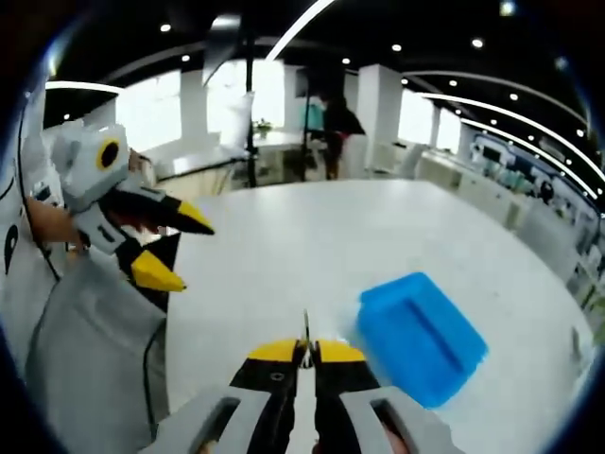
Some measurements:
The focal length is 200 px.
Is the spot at pixel 249,289 less than 8 inches out from the lens? no
Need to know if the spot at pixel 371,297 is further from the camera than the spot at pixel 195,128. no
Tell me which of the spot at pixel 169,273 and the spot at pixel 358,199 sits nearer to the lens. the spot at pixel 169,273
